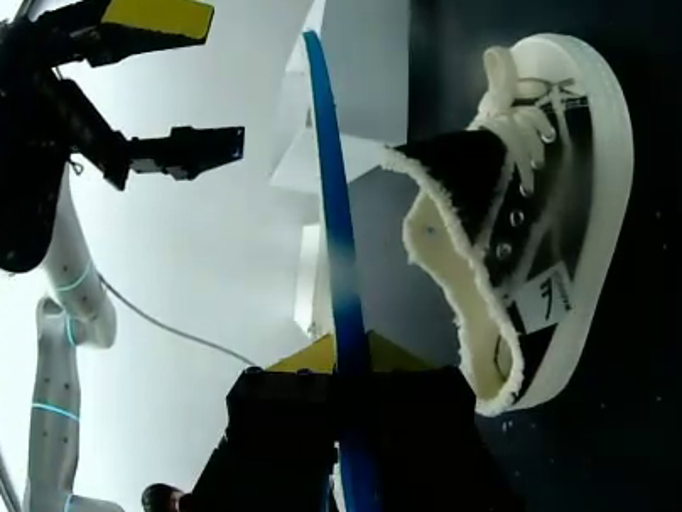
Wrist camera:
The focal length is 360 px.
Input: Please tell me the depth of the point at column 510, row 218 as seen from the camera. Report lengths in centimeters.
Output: 16.2 cm
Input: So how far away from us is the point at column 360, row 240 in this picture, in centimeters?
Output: 59.0 cm
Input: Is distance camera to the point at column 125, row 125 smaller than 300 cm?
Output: Yes
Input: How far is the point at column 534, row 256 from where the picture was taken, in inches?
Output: 6.5 in
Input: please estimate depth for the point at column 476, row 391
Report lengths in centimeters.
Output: 22.4 cm
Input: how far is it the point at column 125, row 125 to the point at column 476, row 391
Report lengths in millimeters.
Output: 1769 mm
